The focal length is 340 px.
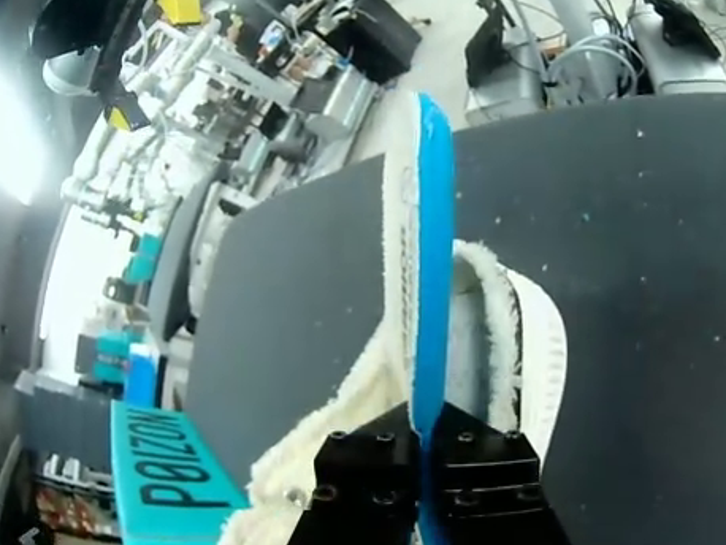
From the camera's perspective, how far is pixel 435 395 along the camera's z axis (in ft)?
0.289

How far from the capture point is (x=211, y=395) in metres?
0.450

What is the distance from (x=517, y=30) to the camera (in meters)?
0.835

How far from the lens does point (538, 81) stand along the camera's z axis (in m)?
0.749

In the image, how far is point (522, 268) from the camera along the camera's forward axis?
16.5 cm

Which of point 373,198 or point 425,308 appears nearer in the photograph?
point 425,308

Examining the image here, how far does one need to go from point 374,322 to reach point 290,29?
7.406 feet

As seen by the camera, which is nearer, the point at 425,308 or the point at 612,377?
the point at 425,308

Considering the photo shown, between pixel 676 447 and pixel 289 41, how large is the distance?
8.095 feet

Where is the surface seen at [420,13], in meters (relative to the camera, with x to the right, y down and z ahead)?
(0.365, -2.199, 2.187)

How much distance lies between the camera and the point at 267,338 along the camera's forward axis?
1.159ft

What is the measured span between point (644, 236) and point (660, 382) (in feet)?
0.232

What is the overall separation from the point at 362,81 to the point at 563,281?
2109mm

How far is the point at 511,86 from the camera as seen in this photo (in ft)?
2.527

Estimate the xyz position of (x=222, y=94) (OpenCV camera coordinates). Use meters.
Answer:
(-1.694, -2.013, 3.225)

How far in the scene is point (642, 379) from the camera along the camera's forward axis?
0.101m

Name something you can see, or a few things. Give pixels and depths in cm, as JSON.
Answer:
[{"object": "blue insole", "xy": [431, 293], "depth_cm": 8.6}]
